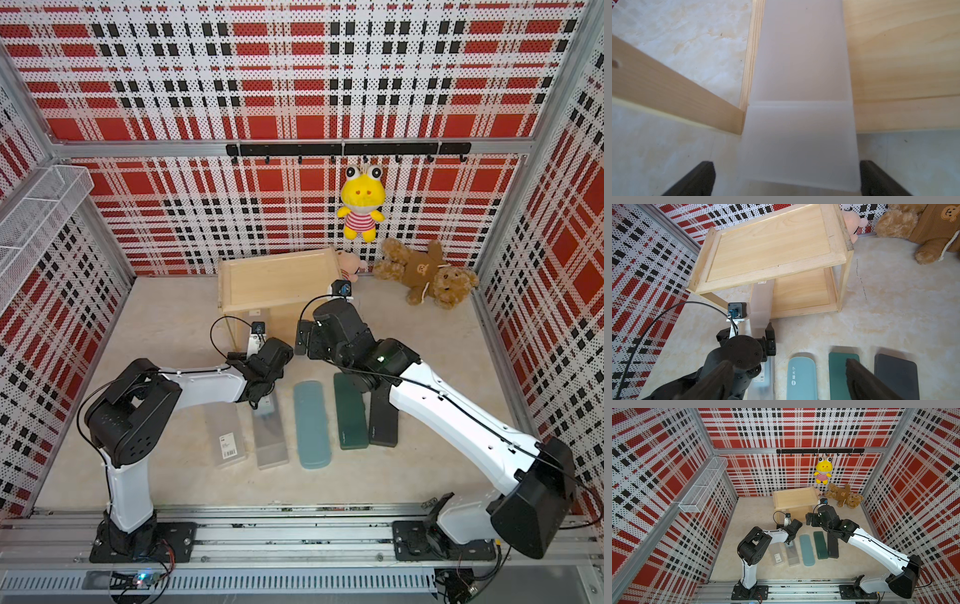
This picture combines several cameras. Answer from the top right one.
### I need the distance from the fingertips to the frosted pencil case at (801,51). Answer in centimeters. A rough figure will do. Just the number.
8

